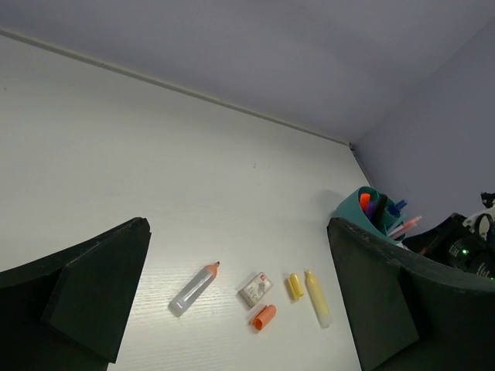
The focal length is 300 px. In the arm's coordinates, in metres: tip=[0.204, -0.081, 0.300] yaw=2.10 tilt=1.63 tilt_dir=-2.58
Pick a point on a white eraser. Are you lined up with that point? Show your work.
White eraser: pixel (255, 290)
Where the gripper would land if lowered vertically: (111, 360)
Offset right in the image ≈ 0.183 m
Offset up in the image ≈ 0.121 m
Image right, in the arm's axes = (cos(yaw), sin(yaw)) = (cos(2.10), sin(2.10)) = (-0.505, 0.863)
Image up, in the arm's axes = (-sin(yaw), cos(yaw)) = (-0.863, -0.505)
Move = offset right · image right + offset up · image up = 0.183 · (-0.505, 0.863) + 0.121 · (-0.863, -0.505) = (-0.197, 0.097) m
Goal = tip + move = (0.204, -0.081) + (-0.197, 0.097) = (0.007, 0.016) m
Distance to move = √((-0.197)² + 0.097²) = 0.220 m
Lined up (within 0.02 m)? 0.220 ≥ 0.02, so no
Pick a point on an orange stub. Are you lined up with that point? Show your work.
Orange stub: pixel (264, 317)
Where the gripper would land if lowered vertically: (111, 360)
Offset right in the image ≈ 0.197 m
Offset up in the image ≈ 0.081 m
Image right, in the arm's axes = (cos(yaw), sin(yaw)) = (cos(2.10), sin(2.10)) = (-0.505, 0.863)
Image up, in the arm's axes = (-sin(yaw), cos(yaw)) = (-0.863, -0.505)
Move = offset right · image right + offset up · image up = 0.197 · (-0.505, 0.863) + 0.081 · (-0.863, -0.505) = (-0.169, 0.129) m
Goal = tip + move = (0.204, -0.081) + (-0.169, 0.129) = (0.035, 0.048) m
Distance to move = √((-0.169)² + 0.129²) = 0.213 m
Lined up (within 0.02 m)? 0.213 ≥ 0.02, so no
